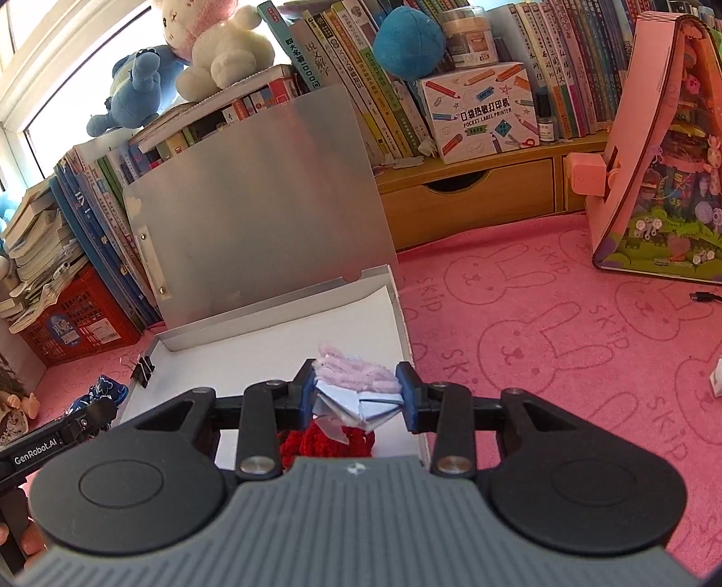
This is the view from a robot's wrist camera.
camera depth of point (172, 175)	0.34 m
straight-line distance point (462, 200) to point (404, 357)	0.19 m
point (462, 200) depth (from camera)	0.34 m
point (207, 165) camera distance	0.33 m
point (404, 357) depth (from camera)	0.25 m
